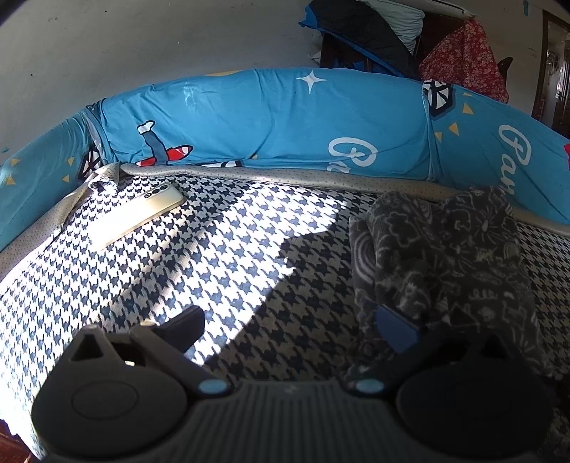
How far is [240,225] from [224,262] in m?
0.06

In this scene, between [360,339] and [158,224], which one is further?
[158,224]

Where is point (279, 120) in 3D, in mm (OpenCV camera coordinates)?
(-18, -201, 394)

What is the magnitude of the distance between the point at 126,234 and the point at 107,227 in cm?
4.7

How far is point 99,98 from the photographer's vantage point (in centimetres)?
52.6

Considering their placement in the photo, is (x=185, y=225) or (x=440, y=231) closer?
(x=440, y=231)

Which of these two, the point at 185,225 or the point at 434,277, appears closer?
the point at 434,277

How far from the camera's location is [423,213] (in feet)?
0.86

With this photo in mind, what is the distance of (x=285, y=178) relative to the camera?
39.9 cm

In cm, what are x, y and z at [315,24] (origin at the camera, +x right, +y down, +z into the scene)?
(10.3, -92.5, 82.1)

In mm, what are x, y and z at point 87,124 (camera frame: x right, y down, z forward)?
(-459, -274, 419)

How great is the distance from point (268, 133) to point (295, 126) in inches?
1.83

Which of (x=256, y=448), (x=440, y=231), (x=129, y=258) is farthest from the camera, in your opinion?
(x=129, y=258)

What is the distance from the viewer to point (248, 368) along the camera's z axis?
0.699 ft

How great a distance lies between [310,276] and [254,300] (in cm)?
6.4

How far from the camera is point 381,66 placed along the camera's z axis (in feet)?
3.16

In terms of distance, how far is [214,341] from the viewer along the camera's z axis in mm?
231

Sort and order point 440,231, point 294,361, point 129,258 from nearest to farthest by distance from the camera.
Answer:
point 294,361, point 440,231, point 129,258

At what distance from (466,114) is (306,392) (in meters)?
0.45

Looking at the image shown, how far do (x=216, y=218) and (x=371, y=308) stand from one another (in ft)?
0.75

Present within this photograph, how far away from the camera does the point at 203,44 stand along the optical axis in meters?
0.73

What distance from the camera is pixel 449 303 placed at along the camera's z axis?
191 mm

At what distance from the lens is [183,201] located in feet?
1.25
